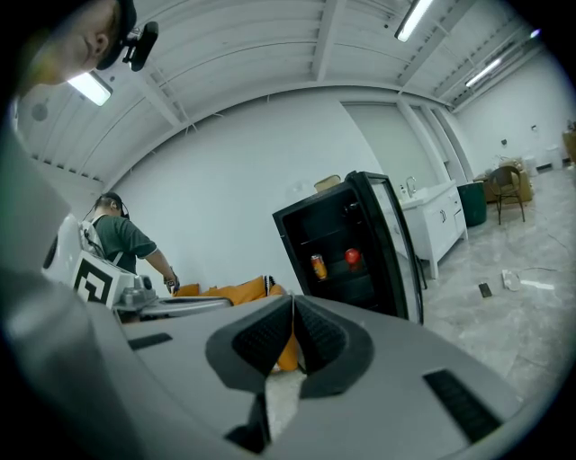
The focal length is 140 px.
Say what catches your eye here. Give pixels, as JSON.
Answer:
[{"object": "shelf", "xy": [337, 278]}]

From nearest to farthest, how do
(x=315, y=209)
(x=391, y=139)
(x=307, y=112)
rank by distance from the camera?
1. (x=315, y=209)
2. (x=307, y=112)
3. (x=391, y=139)

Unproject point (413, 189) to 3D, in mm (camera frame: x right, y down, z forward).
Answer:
(1576, -511, 1378)

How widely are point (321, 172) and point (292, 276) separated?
1088 mm

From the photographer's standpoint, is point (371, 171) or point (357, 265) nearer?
point (357, 265)

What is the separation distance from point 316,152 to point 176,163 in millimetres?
1709

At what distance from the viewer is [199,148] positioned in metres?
1.310

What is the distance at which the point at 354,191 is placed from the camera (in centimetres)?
48.0

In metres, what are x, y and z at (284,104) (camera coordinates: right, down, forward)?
(-0.102, -1.615, 1.395)

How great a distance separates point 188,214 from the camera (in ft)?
4.106

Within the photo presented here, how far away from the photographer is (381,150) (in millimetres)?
1626

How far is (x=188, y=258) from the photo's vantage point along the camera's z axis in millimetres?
1221

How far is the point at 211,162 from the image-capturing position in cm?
130.2

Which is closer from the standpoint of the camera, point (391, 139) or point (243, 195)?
point (243, 195)

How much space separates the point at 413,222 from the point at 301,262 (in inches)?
48.23

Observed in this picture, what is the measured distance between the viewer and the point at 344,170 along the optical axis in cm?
134.9

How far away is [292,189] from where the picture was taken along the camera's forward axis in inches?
44.43

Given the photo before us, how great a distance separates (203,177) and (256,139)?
0.729 metres
